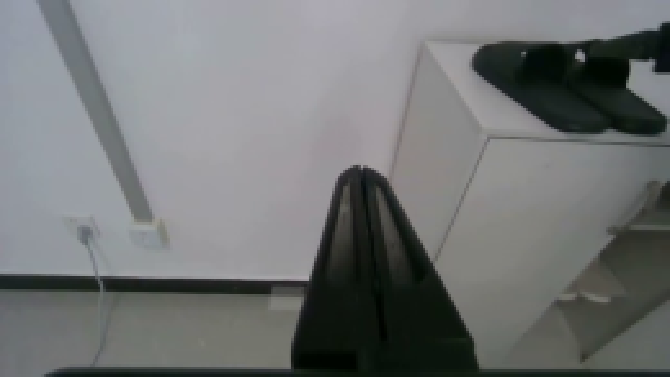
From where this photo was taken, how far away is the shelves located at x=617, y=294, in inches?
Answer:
27.2 inches
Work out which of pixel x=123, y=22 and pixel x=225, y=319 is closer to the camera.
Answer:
pixel x=123, y=22
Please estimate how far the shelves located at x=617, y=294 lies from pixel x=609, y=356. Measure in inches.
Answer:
6.3 inches
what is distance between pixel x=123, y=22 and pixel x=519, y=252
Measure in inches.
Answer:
26.2 inches
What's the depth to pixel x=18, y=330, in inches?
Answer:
35.4 inches
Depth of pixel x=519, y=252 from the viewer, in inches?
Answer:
18.0 inches
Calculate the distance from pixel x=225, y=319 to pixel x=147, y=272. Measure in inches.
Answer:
9.9 inches
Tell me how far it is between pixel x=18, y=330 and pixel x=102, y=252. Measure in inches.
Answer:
12.2 inches
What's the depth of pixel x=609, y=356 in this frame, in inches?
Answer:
29.2 inches
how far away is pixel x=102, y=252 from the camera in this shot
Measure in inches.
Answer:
34.7 inches
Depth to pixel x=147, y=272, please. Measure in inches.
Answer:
37.0 inches
